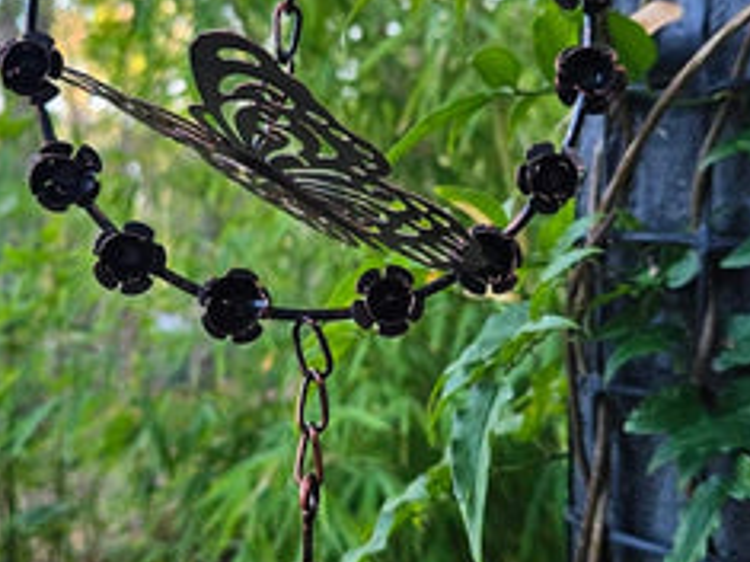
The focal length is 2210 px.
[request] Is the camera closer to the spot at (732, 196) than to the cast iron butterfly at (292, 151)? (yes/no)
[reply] no
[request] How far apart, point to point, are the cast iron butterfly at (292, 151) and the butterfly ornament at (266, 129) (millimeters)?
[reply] I get 12 millimeters.
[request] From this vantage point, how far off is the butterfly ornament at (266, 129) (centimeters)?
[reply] I'd say 54.9 centimeters.
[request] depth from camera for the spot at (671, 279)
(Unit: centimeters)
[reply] Roughly 76.0 centimeters from the viewpoint.
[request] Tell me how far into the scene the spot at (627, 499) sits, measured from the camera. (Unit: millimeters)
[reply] Roughly 790 millimeters from the viewpoint.
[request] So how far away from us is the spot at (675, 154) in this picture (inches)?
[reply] About 30.7 inches from the camera.
